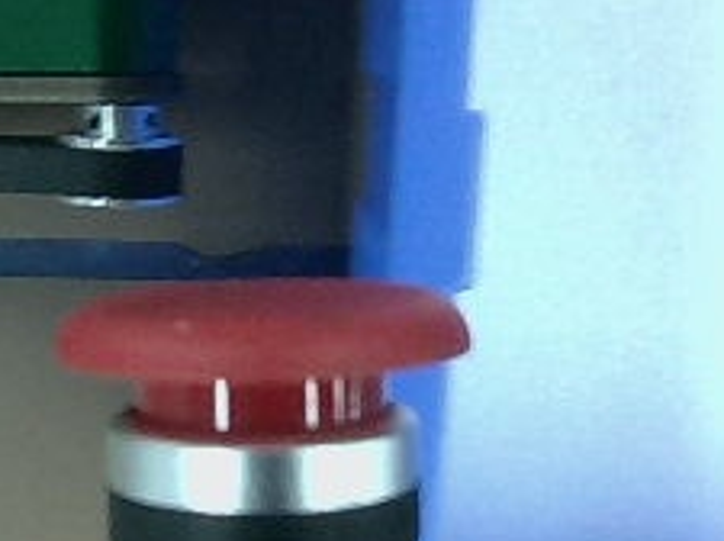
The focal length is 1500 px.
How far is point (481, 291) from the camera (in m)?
0.367
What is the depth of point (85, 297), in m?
0.393
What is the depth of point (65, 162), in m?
0.316
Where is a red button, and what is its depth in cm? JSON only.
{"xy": [230, 359], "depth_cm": 14.0}
